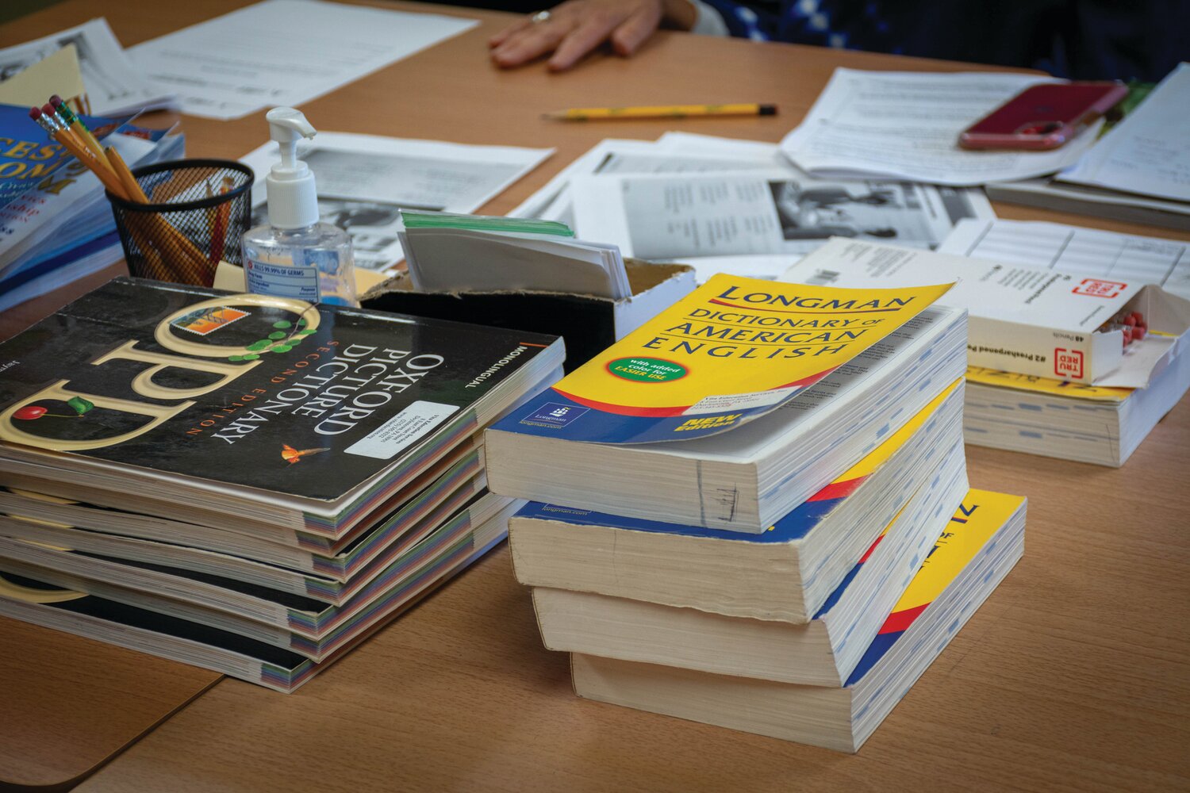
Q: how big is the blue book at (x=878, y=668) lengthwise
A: That's around 19.4 cm.
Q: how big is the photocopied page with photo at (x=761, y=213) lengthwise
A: That's around 29.8 cm.
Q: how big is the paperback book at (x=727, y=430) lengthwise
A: That's around 20.2 cm.
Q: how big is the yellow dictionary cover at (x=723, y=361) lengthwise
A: That's around 19.6 cm.
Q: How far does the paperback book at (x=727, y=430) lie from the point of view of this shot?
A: Roughly 69.7 cm from the viewpoint.
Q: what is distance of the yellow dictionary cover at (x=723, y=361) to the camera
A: Around 75.0 cm.
